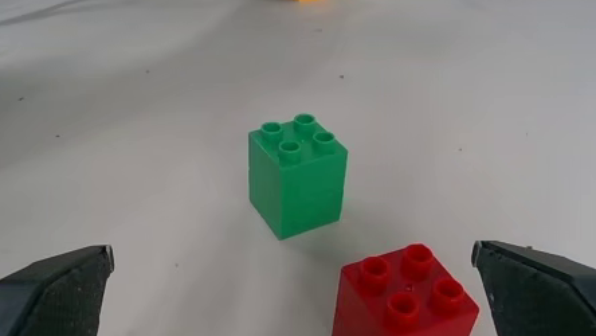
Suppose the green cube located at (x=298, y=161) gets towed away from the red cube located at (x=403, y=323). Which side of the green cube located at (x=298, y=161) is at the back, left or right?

Right.

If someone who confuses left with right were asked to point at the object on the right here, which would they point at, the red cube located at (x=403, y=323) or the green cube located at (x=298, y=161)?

The green cube.

